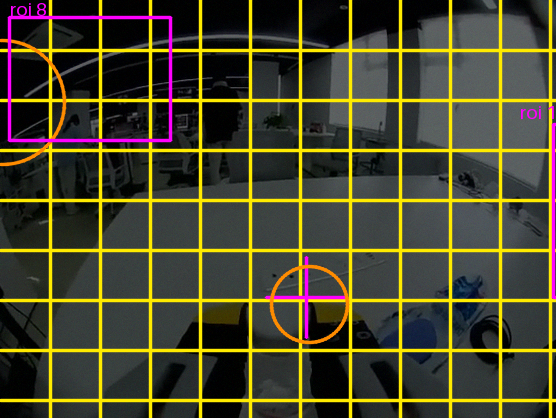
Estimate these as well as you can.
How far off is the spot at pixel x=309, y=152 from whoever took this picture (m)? 3.51m
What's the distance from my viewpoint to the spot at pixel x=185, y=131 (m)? 2.74m
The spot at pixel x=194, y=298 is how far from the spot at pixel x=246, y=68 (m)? 6.52m
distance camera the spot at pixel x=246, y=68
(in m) 5.22m
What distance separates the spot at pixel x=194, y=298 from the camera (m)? 0.33m
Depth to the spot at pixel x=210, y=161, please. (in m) 2.52m
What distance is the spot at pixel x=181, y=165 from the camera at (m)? 2.42m
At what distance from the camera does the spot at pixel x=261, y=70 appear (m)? 4.92m
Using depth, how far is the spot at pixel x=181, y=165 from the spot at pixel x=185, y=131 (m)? 0.68m
